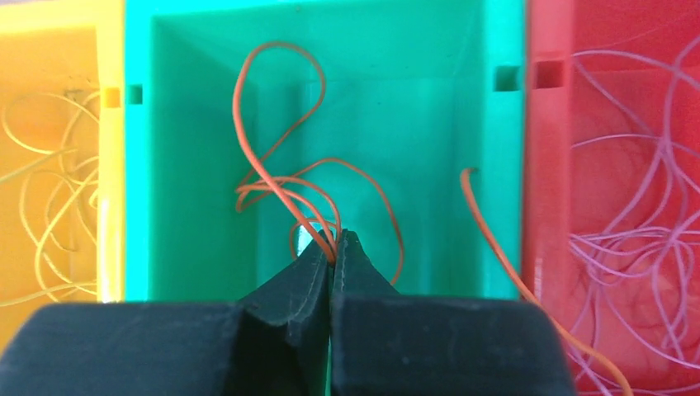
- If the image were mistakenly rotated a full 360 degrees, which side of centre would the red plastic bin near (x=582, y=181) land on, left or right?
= right
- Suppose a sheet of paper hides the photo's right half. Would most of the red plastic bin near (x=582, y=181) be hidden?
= yes
